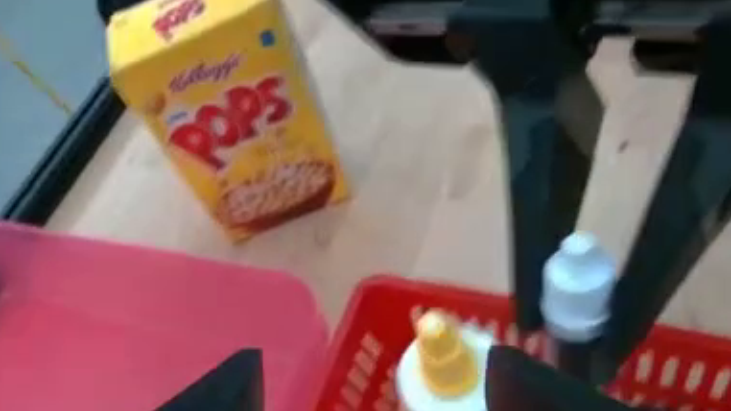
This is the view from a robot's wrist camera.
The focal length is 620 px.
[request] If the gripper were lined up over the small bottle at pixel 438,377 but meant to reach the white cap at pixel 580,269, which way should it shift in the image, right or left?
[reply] right
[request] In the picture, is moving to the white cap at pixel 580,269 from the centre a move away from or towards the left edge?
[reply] away from
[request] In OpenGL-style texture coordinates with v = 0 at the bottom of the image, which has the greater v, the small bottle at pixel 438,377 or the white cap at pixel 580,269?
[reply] the white cap
